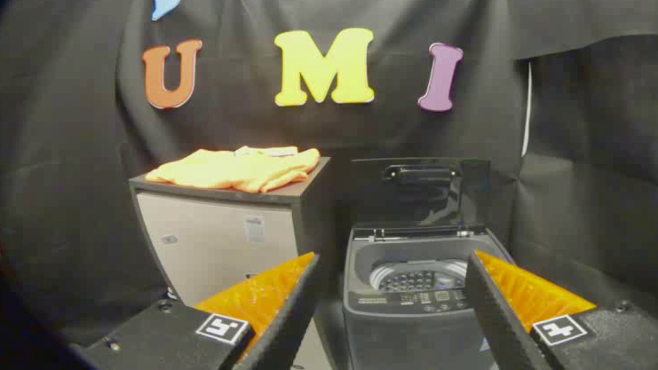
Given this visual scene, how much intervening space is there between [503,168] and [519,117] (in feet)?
0.779

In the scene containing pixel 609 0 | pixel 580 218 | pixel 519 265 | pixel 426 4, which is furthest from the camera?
pixel 519 265

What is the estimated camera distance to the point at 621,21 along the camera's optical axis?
288 millimetres

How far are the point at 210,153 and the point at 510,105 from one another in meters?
1.031

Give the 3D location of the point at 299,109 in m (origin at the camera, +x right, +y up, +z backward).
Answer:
(-0.114, 0.305, -0.999)

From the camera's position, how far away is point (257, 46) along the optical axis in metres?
0.924

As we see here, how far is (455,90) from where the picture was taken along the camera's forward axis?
0.950m

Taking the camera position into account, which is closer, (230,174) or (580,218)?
(230,174)

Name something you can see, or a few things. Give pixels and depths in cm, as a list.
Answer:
- yellow garment [240, 168]: 54.4 cm
- low cabinet [228, 236]: 50.1 cm
- small grey top-loading washing machine [415, 338]: 50.8 cm

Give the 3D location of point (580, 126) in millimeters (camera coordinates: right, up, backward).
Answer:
(769, 186, -615)

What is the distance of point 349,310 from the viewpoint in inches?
20.71

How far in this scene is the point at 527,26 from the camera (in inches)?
26.49

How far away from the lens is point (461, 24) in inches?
32.79

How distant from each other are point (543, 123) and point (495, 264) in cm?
98.8

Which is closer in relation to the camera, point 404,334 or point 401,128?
point 404,334

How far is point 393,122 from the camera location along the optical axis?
40.06 inches

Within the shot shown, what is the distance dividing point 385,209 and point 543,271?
2.324 feet

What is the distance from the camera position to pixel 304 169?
0.555m
